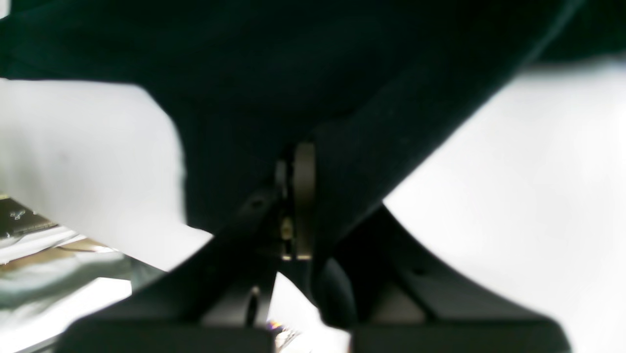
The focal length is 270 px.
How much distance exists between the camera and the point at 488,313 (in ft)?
0.15

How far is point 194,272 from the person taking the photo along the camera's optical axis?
57 millimetres

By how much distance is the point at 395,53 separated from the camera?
0.15 meters

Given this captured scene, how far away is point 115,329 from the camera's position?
0.04m

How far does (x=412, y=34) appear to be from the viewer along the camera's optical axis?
0.15 metres

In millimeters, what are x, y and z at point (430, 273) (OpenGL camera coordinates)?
(25, -20, -57)

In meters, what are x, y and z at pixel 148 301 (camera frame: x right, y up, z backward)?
(-0.030, -0.023, -0.049)

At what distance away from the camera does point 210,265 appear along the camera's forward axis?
0.195ft

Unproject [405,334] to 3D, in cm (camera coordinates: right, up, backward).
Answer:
(1.3, -2.2, -3.7)

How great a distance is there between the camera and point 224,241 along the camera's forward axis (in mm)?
68

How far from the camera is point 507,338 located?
0.04m

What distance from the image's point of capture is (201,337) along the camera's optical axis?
0.04 meters
